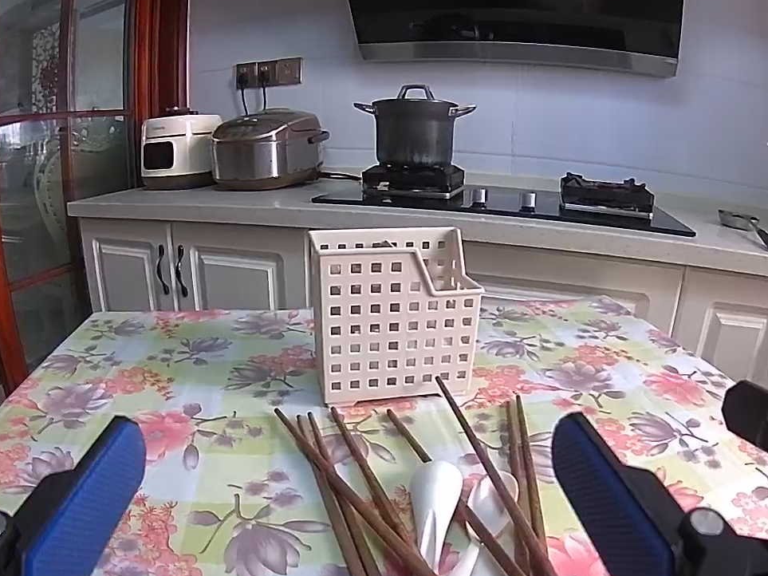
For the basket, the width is 147 mm.
